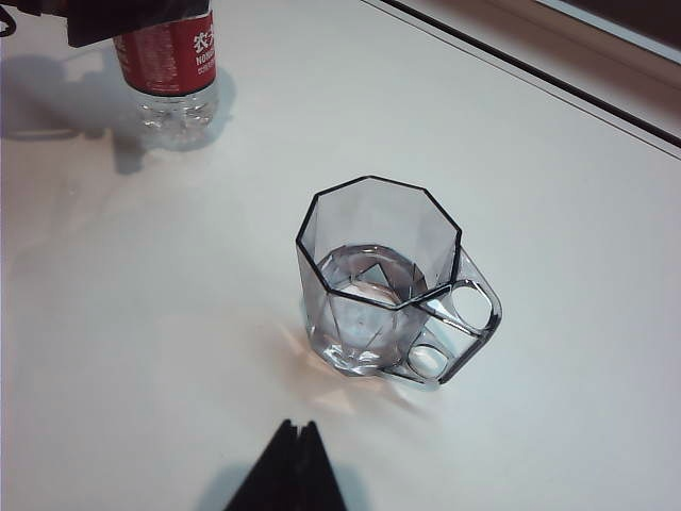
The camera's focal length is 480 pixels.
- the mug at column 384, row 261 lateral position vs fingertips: right 2.8 centimetres
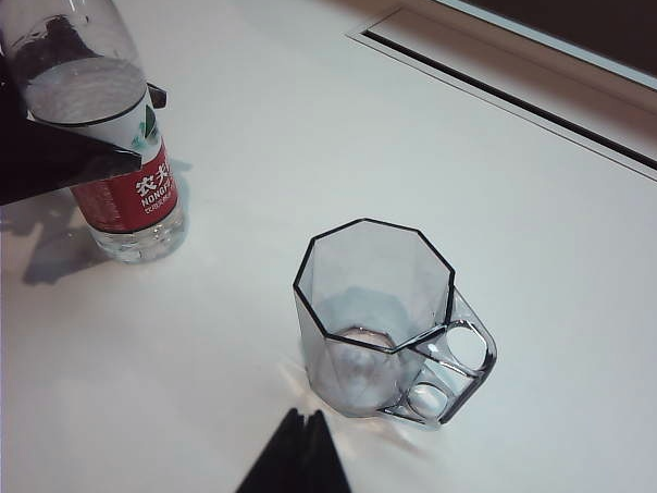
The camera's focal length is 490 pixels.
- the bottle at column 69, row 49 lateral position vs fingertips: left 13.3 centimetres
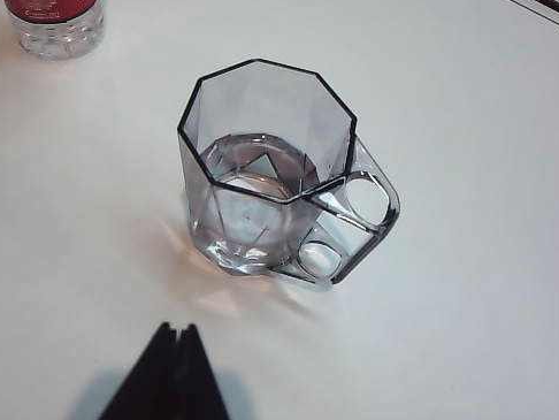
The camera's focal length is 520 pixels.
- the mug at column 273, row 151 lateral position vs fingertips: right 3.0 centimetres
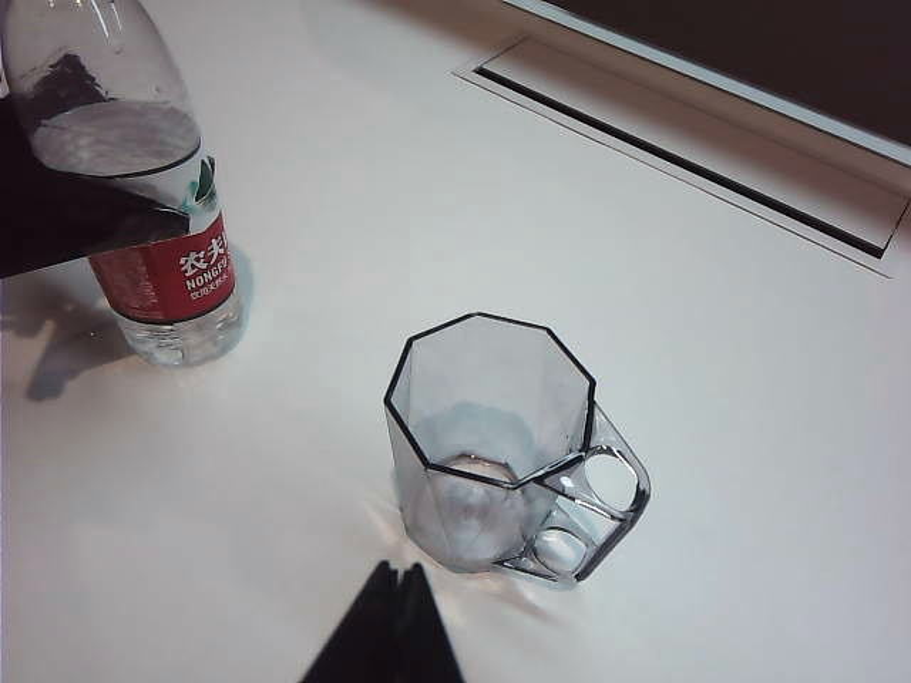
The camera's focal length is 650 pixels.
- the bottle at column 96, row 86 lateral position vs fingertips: left 13.4 centimetres
